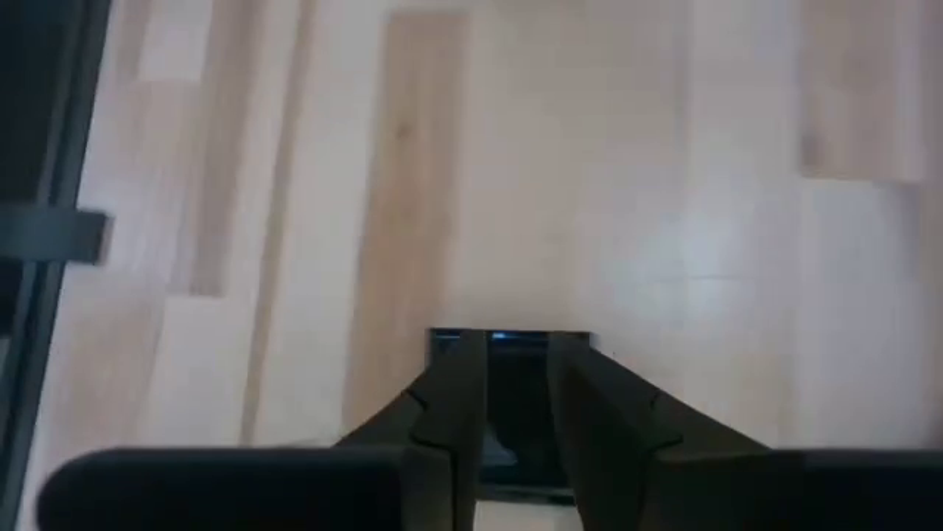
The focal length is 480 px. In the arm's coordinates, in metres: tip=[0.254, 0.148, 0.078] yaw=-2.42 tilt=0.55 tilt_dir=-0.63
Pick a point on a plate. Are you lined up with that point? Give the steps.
Plate: pixel (509, 351)
Where the gripper would land: (527, 353)
Offset right in the image ~ -0.007 m
Offset up in the image ~ 0.001 m
Image right, in the arm's axes = (cos(yaw), sin(yaw)) = (cos(-2.42), sin(-2.42)) = (-0.751, -0.661)
Image up, in the arm's axes = (-sin(yaw), cos(yaw)) = (0.661, -0.751)
Move = offset right * image right + offset up * image up = -0.007 * (-0.751, -0.661) + 0.001 * (0.661, -0.751) = (0.006, 0.004) m
Target = tip + move = (0.254, 0.148) + (0.006, 0.004) = (0.260, 0.152) m
Distance to move = sqrt(0.006**2 + 0.004**2) = 0.007 m
Lined up (within 0.02 m)? 0.007 < 0.02, so yes
